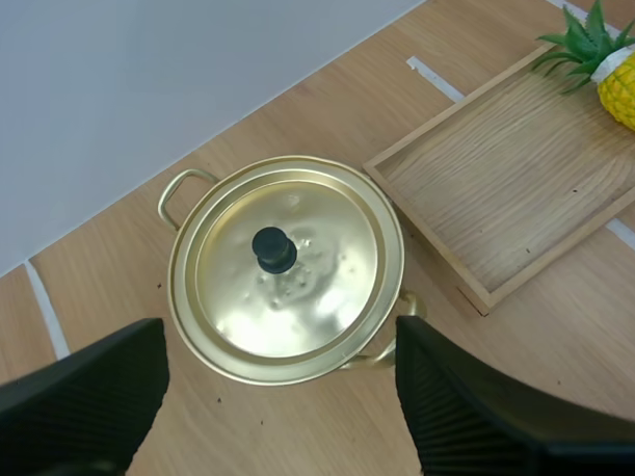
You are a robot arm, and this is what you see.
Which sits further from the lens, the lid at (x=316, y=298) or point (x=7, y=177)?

point (x=7, y=177)

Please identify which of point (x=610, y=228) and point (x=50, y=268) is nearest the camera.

point (x=610, y=228)

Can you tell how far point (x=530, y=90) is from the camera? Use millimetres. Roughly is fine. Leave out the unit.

375

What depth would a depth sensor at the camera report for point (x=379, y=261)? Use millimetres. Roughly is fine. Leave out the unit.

271

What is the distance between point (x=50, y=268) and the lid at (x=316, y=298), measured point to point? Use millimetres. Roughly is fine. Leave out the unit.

302

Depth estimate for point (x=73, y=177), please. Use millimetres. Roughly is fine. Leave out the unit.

375

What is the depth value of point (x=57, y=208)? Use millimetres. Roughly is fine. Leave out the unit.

391

